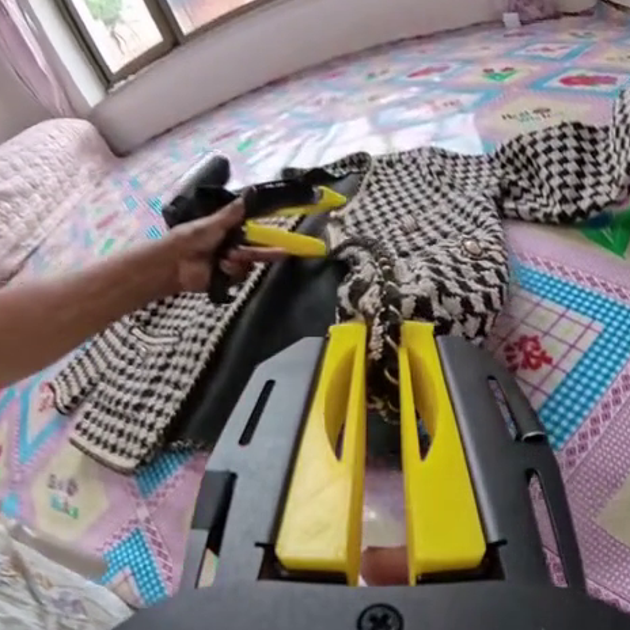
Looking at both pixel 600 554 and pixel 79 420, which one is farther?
pixel 79 420

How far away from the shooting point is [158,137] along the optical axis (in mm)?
1791

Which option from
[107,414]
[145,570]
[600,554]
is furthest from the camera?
[107,414]

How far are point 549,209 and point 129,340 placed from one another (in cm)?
58.4

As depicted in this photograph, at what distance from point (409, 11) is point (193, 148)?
1.025 meters

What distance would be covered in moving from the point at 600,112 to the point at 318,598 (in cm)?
78.5

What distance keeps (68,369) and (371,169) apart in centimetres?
60.4

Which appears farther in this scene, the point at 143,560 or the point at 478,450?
the point at 143,560

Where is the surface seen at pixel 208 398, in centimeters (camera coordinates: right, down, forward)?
(-11.9, 8.9, 41.5)

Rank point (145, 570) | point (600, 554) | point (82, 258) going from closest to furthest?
point (600, 554) → point (145, 570) → point (82, 258)

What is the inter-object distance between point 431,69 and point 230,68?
1035mm

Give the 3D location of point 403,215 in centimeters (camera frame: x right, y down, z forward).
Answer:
(11.0, -12.9, 47.4)

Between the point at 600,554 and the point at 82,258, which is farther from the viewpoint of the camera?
the point at 82,258

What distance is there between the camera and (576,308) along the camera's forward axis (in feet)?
0.969

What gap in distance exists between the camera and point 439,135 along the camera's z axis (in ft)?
2.073

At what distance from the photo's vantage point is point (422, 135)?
0.656m

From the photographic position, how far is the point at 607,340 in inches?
10.34

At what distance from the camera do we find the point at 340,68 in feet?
4.302

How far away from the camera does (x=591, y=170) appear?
12.98 inches

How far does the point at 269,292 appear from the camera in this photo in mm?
470

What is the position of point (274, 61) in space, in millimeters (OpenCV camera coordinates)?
(-221, -1117, 1527)

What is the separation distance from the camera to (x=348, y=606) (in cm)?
4.5

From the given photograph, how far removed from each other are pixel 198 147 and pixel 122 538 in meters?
1.209
